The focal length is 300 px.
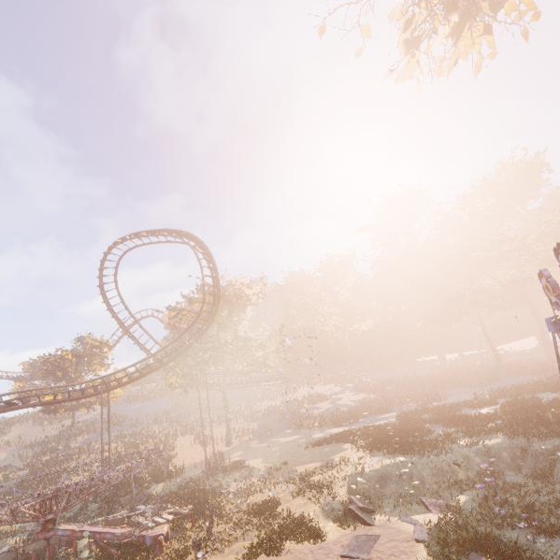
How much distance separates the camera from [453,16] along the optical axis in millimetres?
12270

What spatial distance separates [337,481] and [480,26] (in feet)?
84.0

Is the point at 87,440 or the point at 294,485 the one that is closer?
the point at 294,485

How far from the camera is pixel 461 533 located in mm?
9480

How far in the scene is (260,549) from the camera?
11.1 meters

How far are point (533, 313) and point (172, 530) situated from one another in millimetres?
64425

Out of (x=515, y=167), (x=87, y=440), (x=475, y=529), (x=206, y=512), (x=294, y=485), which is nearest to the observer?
(x=475, y=529)

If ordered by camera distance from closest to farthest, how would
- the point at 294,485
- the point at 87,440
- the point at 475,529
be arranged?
1. the point at 475,529
2. the point at 294,485
3. the point at 87,440

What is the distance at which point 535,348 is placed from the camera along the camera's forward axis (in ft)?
224

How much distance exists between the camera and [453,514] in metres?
11.4

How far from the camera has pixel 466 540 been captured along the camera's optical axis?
30.4ft

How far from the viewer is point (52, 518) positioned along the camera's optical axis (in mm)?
13384

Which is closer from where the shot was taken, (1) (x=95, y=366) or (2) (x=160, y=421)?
(1) (x=95, y=366)

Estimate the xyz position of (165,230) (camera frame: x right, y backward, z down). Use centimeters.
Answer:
(-1150, -3044, -492)

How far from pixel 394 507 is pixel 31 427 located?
223ft

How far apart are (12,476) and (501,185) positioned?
86500 mm

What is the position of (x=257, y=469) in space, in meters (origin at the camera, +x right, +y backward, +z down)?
(-1.72, -22.64, 14.65)

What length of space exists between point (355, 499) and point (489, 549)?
5.97 m

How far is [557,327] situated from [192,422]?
4795 cm

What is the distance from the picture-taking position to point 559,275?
64.7 meters

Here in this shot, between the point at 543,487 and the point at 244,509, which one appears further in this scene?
the point at 244,509

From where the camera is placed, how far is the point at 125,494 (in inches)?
940

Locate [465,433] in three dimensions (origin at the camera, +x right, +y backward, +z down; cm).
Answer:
(1130, -1792, 940)
